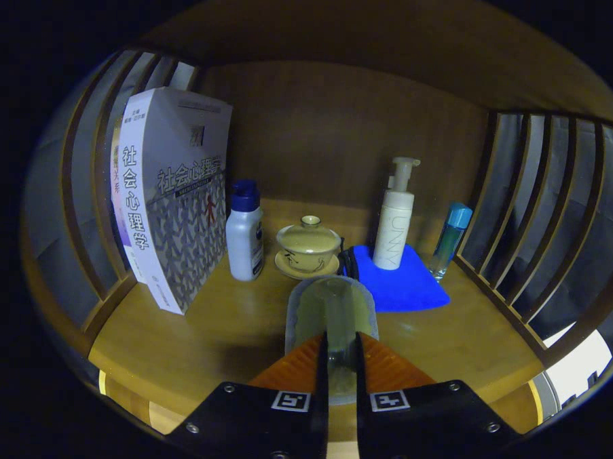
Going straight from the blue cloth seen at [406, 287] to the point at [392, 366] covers 18.7 cm.
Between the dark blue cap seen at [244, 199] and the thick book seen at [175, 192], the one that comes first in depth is the thick book.
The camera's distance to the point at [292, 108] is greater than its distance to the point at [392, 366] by 20.1 cm.
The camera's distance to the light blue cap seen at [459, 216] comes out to 24.7 cm.
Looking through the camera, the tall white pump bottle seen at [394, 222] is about 27.3 cm away.
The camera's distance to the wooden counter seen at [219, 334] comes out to 18.8 cm.
